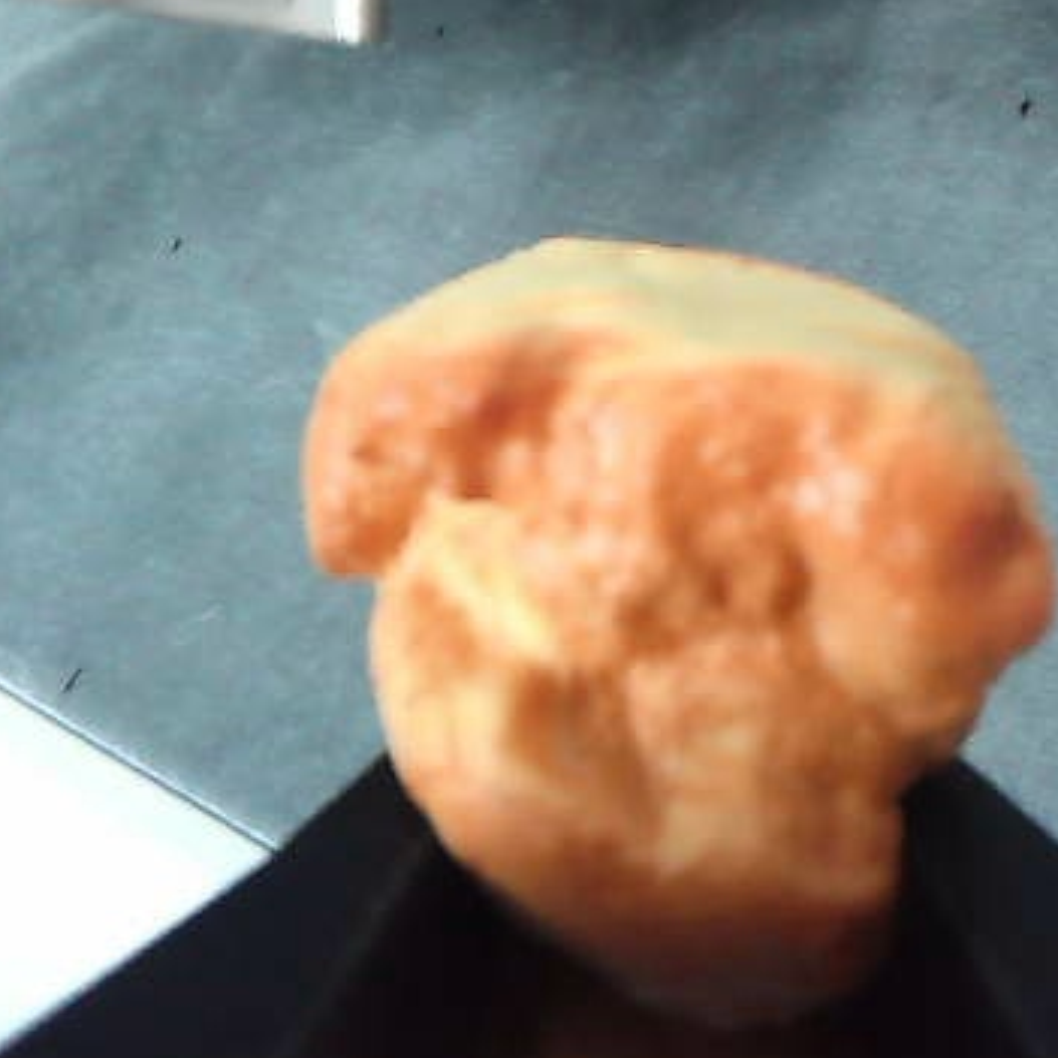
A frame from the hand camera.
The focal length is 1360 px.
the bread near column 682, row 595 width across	2 inches
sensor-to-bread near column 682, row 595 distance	3 inches
